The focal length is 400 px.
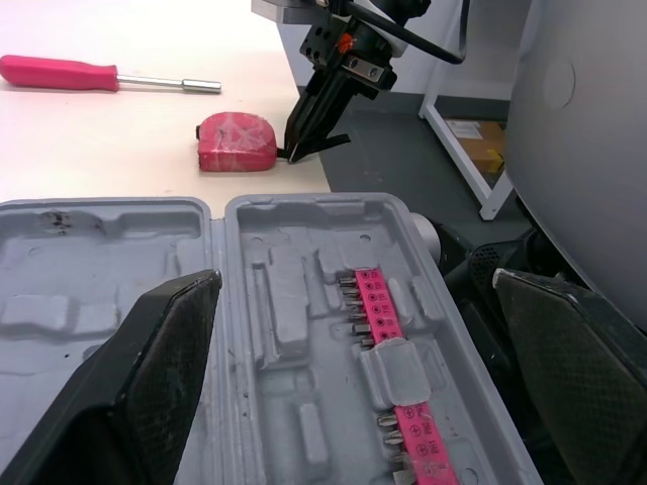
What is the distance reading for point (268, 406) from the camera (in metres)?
0.174

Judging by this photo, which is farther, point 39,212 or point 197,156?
point 197,156

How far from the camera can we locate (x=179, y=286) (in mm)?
82

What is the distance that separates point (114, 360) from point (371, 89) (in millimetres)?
267

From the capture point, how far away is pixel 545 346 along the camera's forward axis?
7.9 centimetres

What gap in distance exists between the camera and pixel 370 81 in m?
0.262

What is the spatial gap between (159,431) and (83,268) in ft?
0.589

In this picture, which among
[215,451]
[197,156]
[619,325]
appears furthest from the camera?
[197,156]

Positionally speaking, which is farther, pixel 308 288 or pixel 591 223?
pixel 308 288

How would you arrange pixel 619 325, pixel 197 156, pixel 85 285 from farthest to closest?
1. pixel 197 156
2. pixel 85 285
3. pixel 619 325

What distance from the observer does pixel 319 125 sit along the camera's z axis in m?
0.292

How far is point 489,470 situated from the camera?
0.570ft

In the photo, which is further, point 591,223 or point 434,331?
point 434,331

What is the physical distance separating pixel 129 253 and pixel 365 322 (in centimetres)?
13.6

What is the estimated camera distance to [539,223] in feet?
0.640

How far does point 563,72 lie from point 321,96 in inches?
6.21

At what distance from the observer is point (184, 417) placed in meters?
0.074

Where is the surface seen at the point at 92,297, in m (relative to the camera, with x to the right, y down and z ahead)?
(-0.118, 0.026, 0.200)

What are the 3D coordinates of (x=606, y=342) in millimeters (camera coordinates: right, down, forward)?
(45, 16, 64)

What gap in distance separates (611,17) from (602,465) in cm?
15.0

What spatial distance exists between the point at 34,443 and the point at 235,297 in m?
0.149

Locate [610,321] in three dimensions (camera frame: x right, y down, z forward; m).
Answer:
(0.048, 0.013, 0.067)

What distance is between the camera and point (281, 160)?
1.027 feet
